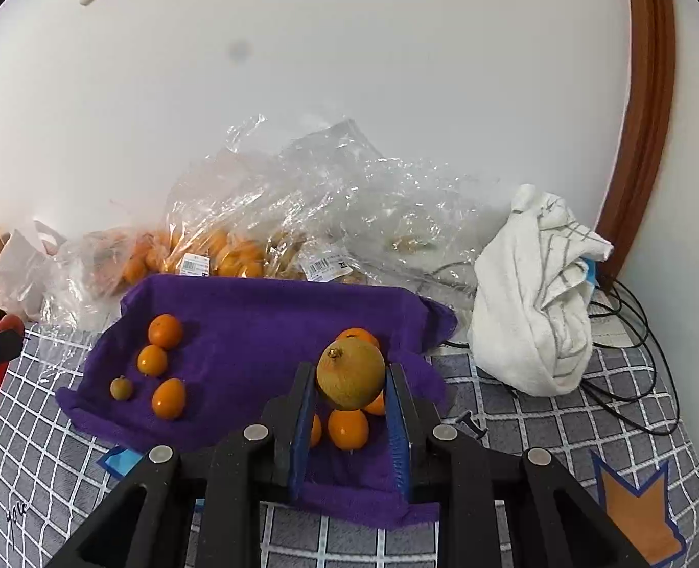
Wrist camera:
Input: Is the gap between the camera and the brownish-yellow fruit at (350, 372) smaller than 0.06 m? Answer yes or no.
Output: No.
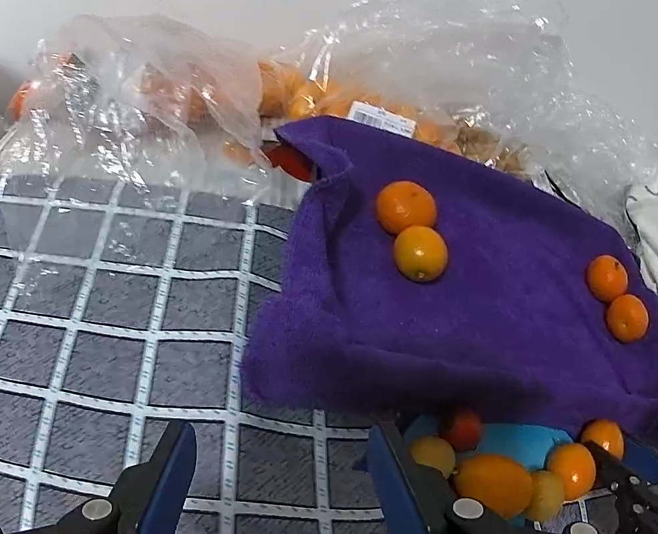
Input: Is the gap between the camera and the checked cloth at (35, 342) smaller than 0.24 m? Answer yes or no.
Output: Yes.
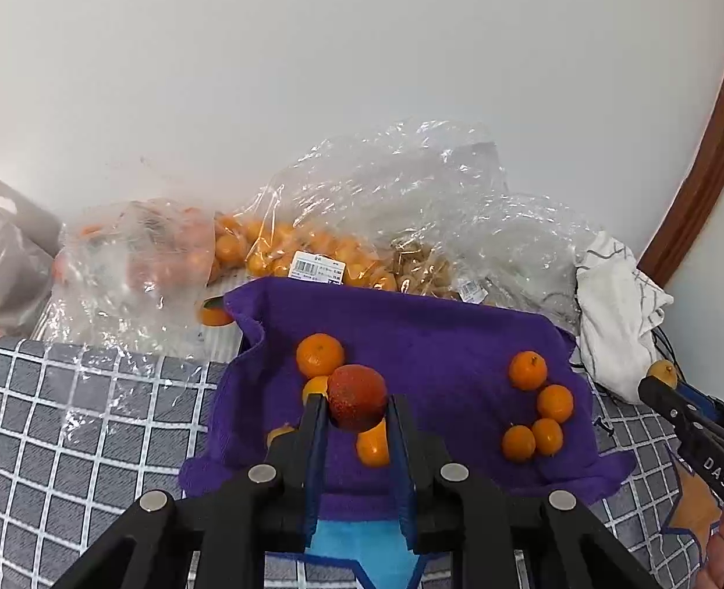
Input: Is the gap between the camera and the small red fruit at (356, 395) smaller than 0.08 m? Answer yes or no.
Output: No.
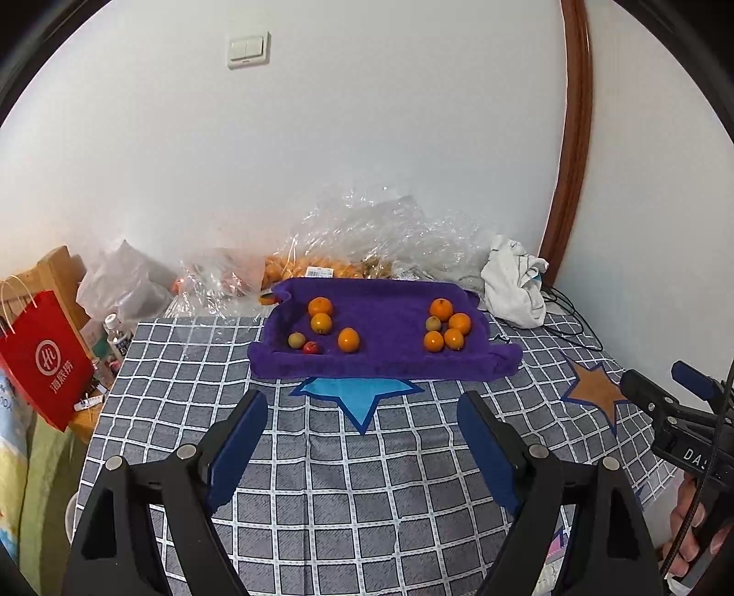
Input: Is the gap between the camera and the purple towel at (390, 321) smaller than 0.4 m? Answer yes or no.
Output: No.
